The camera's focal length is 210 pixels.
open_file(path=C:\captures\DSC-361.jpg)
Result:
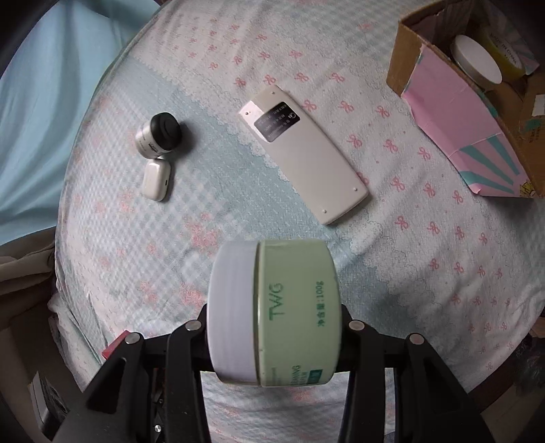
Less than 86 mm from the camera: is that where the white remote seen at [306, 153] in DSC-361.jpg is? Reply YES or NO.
NO

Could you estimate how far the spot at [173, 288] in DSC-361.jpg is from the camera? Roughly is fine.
277 mm

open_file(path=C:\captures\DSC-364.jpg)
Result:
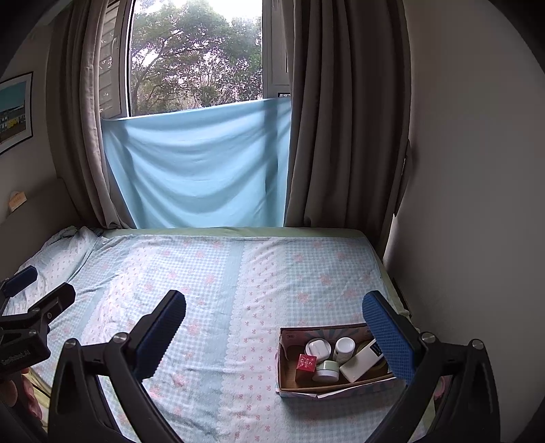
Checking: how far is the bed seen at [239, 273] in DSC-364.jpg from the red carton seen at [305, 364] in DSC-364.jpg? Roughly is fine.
468 mm

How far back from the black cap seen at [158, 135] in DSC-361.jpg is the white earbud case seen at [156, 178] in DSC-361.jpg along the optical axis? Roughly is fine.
39 mm

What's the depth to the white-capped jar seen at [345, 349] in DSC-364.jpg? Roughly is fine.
427 mm

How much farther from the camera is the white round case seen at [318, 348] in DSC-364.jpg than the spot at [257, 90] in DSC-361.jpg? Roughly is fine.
266 mm

